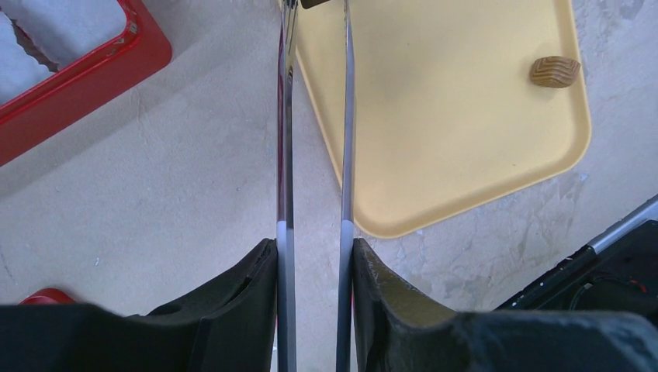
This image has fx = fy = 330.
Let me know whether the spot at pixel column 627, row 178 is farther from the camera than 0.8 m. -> No
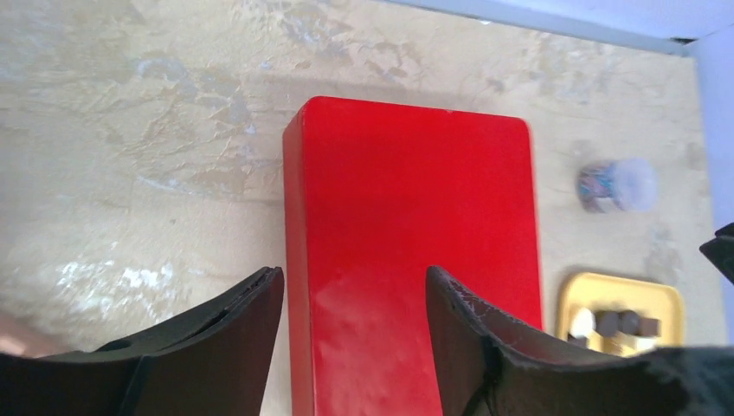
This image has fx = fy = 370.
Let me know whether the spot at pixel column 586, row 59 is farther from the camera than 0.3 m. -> Yes
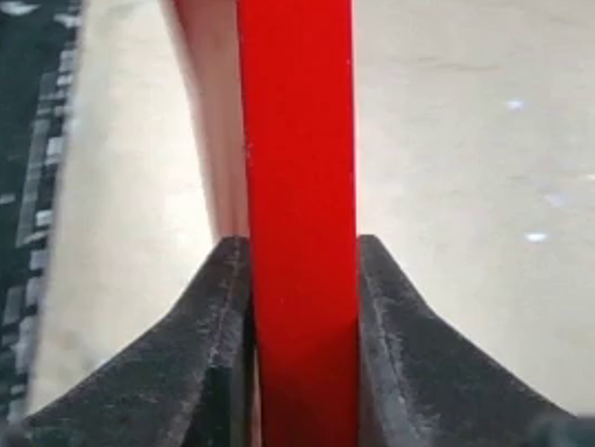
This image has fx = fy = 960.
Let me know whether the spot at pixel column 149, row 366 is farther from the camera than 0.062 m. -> Yes
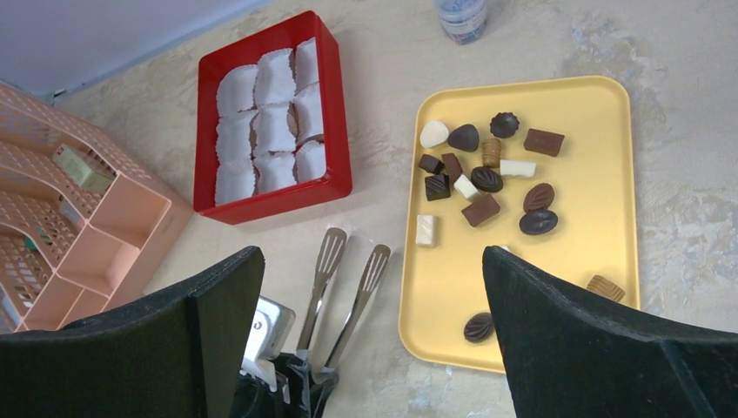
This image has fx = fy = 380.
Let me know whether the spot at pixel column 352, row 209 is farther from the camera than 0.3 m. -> Yes
